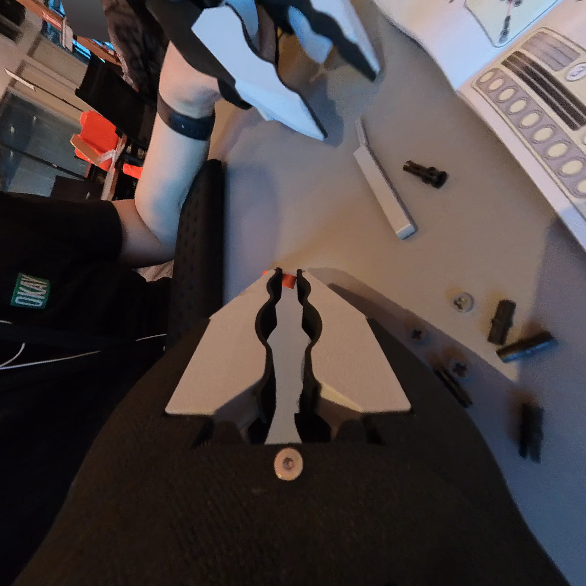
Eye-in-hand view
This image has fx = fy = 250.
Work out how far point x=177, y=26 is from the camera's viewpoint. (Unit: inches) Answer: 6.0 inches
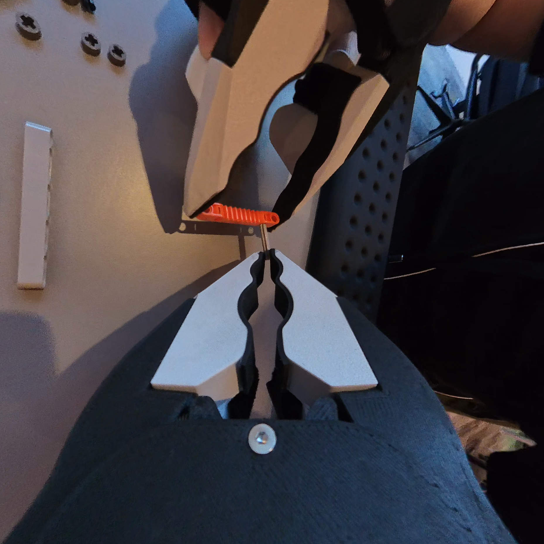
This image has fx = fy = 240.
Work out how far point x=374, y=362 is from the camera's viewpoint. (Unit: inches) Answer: 2.8 inches
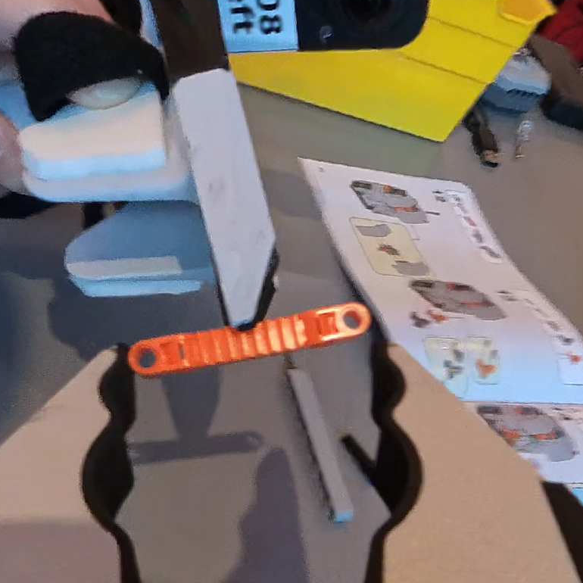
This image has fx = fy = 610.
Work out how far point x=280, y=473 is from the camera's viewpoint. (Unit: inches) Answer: 9.2 inches
